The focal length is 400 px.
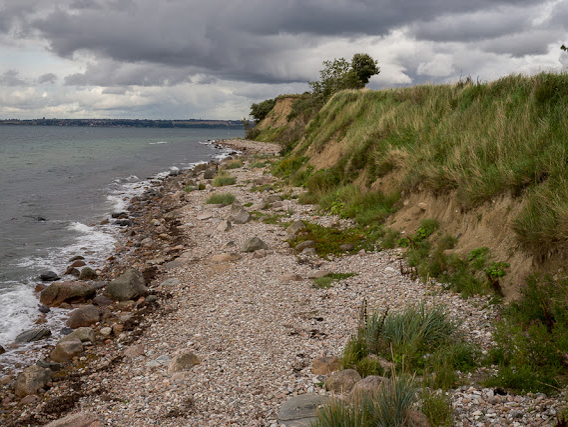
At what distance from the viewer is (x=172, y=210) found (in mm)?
24921

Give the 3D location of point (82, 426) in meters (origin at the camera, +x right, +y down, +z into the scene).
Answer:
(-3.23, 3.40, 6.38)

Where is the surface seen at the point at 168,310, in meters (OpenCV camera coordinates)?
(-3.26, 2.73, 11.26)

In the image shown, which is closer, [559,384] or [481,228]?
[559,384]

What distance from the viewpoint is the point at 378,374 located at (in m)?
6.64

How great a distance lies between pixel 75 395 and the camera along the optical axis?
25.7 ft

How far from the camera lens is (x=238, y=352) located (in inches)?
324

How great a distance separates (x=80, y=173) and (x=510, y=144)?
4700cm

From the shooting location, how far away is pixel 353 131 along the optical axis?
2218cm

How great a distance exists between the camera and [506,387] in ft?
19.0

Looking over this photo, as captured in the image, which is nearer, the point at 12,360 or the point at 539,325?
the point at 539,325

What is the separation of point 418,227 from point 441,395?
7.70 m

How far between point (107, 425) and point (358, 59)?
4787 centimetres

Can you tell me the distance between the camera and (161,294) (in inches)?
491

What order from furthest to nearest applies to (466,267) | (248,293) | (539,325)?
(248,293) > (466,267) > (539,325)

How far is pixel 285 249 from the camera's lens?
14.8m

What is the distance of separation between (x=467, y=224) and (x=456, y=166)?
203cm

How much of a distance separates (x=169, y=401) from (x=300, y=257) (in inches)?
297

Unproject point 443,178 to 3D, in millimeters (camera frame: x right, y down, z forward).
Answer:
(4881, -1069, 12343)

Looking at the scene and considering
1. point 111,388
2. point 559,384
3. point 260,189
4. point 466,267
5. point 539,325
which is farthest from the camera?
point 260,189

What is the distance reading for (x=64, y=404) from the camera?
24.8 feet

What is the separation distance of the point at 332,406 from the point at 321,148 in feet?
72.2

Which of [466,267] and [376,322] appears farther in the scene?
[466,267]
